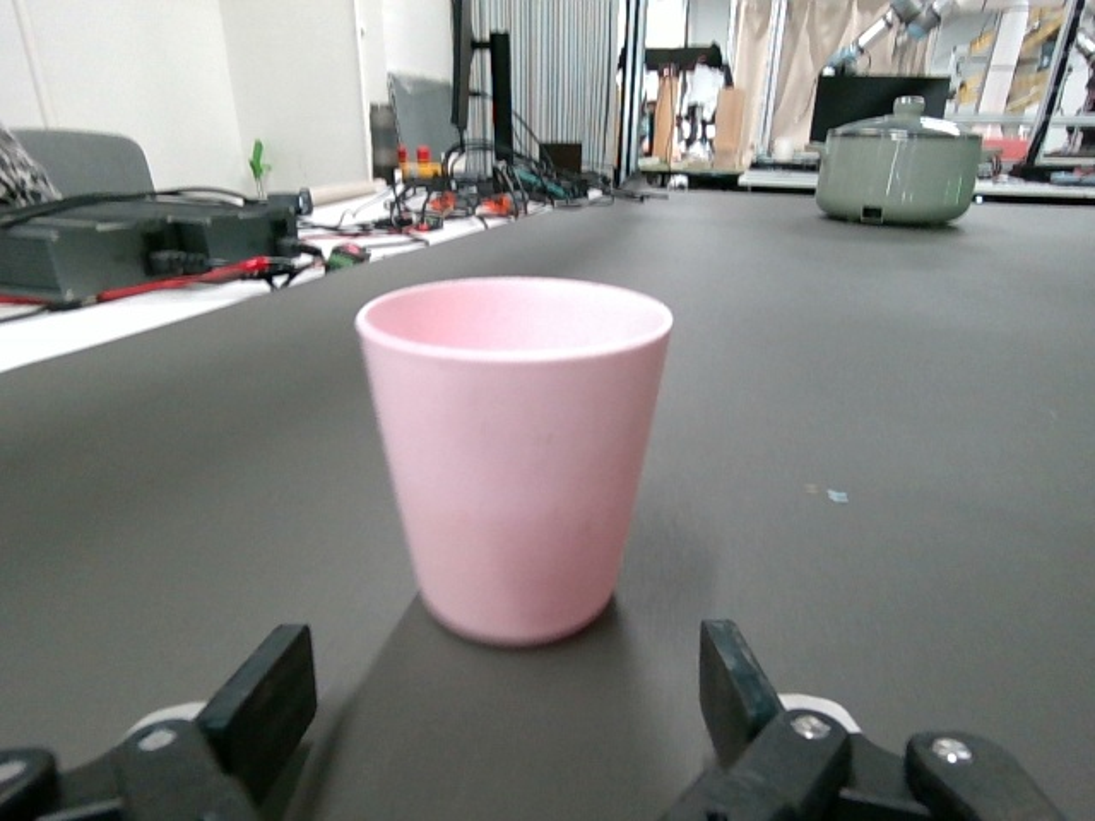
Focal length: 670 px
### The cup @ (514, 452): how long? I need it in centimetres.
10

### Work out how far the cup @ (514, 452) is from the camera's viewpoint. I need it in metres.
0.14

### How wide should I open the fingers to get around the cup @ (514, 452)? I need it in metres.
0.06

